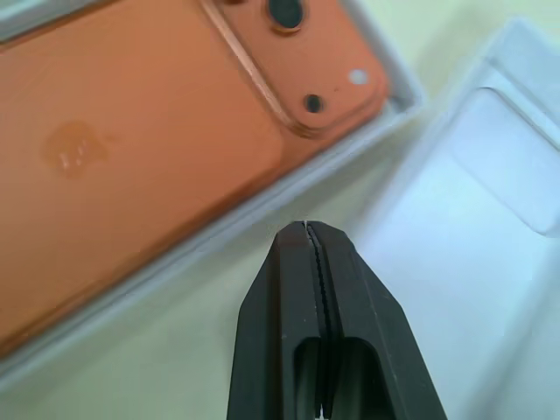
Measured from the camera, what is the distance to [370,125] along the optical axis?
13.1 cm

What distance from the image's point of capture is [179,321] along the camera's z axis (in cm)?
11.6

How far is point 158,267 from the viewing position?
0.110 m

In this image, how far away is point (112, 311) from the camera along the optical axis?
111 millimetres

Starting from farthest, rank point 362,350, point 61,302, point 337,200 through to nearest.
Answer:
1. point 337,200
2. point 61,302
3. point 362,350

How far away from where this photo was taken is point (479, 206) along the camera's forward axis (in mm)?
144

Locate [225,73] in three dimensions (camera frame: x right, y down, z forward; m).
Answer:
(-0.016, -0.045, 0.113)

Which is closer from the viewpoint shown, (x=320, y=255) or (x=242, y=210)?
(x=320, y=255)

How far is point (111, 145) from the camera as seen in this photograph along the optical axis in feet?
0.334

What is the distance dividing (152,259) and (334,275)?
6.0cm

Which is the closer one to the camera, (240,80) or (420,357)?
(420,357)

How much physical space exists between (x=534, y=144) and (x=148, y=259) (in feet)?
0.556

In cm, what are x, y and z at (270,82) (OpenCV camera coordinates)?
(-0.2, -4.2, 11.5)

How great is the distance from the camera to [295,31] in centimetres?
11.8

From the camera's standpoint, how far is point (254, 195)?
0.374ft

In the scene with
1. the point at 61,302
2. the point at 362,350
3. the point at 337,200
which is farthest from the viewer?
the point at 337,200

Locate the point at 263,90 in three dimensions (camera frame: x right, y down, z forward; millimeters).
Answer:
(-4, -40, 115)

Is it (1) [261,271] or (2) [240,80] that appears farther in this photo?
(2) [240,80]

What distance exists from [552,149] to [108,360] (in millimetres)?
201

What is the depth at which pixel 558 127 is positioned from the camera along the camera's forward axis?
15.5 centimetres

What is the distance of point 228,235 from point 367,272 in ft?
0.196

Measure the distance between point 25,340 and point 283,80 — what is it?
11.0cm

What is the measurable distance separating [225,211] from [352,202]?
0.052 metres
